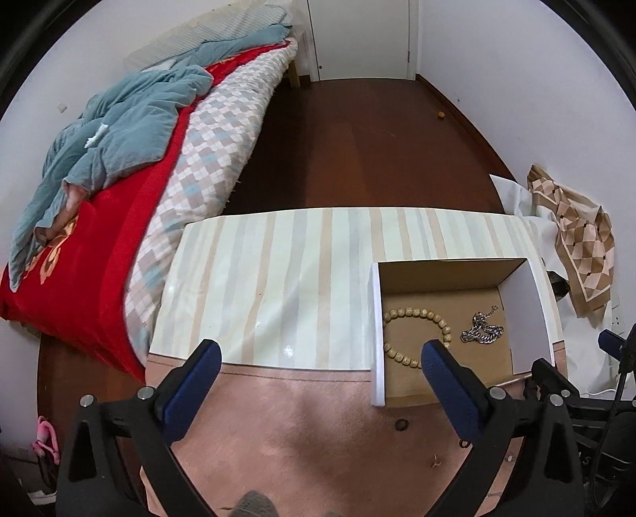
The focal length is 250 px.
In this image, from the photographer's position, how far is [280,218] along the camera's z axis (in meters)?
0.333

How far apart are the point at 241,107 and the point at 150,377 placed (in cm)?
66.3

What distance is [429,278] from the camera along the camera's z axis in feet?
0.748

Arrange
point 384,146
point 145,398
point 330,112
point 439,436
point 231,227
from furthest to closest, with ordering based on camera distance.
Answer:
point 330,112 → point 384,146 → point 231,227 → point 439,436 → point 145,398

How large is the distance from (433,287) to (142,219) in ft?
1.403

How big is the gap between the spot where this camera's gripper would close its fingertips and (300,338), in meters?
0.129

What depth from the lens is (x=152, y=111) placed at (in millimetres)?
392

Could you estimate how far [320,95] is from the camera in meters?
1.467

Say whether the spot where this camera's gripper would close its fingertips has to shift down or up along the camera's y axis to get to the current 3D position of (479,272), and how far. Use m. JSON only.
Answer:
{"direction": "up", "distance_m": 0.032}

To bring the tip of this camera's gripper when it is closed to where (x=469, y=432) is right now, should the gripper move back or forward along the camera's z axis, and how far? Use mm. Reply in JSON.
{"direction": "back", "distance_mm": 75}

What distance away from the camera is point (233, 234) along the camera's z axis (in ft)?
1.075

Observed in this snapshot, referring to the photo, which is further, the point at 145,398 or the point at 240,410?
the point at 240,410

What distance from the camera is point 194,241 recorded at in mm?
332

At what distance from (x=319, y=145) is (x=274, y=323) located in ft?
3.651

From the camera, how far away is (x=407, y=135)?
1128mm

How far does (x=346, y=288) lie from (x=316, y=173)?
0.871 metres

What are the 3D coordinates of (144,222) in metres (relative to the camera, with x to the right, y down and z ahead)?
(-0.280, -0.076, 0.311)

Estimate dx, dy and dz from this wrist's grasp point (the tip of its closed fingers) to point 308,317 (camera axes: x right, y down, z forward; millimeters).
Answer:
(-12, 16, 132)

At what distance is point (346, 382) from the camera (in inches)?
8.92

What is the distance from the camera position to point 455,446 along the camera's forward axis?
0.175 m

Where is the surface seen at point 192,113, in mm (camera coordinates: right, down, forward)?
(-345, -426, 494)

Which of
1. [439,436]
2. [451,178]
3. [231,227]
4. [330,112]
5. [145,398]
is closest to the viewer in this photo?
[145,398]

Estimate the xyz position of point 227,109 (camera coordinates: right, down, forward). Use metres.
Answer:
(-0.246, -0.431, 0.516)

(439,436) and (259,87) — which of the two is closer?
(439,436)

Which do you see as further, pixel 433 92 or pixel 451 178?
pixel 433 92

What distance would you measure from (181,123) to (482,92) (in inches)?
55.81

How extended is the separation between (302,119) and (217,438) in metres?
1.551
